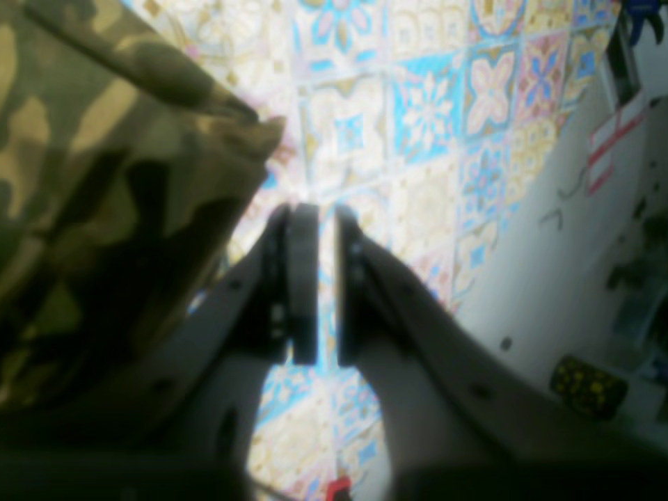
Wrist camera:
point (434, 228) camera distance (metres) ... 0.394
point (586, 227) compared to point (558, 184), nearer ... point (558, 184)
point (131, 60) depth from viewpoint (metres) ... 0.192
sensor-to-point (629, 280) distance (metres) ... 0.899
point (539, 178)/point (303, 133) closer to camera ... point (303, 133)
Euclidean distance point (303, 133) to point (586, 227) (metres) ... 0.574
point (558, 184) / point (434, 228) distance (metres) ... 0.255
